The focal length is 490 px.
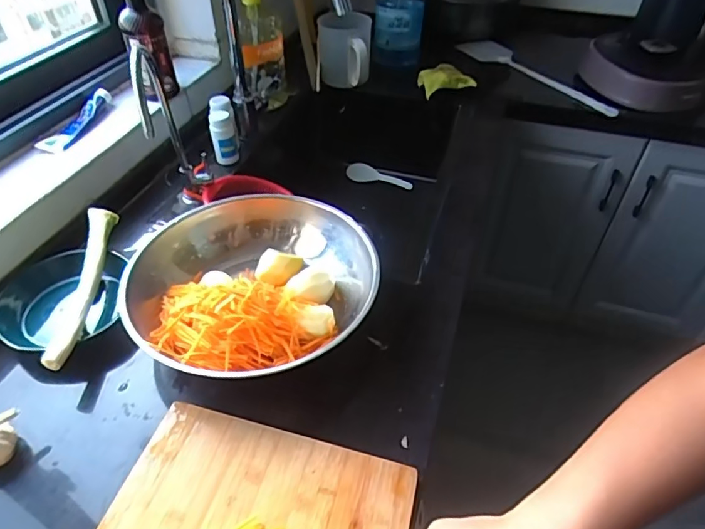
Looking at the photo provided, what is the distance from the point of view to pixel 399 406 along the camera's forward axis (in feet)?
1.862

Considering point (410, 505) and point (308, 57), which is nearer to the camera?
point (410, 505)

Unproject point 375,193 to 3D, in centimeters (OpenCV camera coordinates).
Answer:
(5.7, -17.5, 121.9)

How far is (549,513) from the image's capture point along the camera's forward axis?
0.302 meters

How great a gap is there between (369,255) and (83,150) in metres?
0.510

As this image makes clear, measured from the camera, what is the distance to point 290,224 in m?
0.727

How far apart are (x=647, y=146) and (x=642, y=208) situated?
15.7 centimetres

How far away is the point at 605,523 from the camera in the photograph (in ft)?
0.946

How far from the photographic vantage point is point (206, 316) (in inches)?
22.16

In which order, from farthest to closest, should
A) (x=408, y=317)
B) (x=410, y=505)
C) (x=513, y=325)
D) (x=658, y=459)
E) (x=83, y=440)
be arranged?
1. (x=513, y=325)
2. (x=408, y=317)
3. (x=83, y=440)
4. (x=410, y=505)
5. (x=658, y=459)

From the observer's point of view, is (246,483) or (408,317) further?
(408,317)

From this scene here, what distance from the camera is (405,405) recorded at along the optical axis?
0.567 metres

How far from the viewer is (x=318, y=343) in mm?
598

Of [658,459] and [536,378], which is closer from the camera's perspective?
[658,459]

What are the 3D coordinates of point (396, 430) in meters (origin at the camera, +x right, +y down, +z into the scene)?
(0.050, 0.190, 0.563)

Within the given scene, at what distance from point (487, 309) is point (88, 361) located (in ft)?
3.685

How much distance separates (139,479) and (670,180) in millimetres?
1241

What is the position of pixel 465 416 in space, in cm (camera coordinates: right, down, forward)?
(37.4, 50.4, 163.9)

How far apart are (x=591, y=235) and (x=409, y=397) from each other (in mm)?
937

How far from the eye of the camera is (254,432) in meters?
0.516

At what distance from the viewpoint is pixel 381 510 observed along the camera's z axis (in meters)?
0.458

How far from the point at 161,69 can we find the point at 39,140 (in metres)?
0.244

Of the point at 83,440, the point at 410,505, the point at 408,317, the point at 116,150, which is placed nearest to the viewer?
the point at 410,505
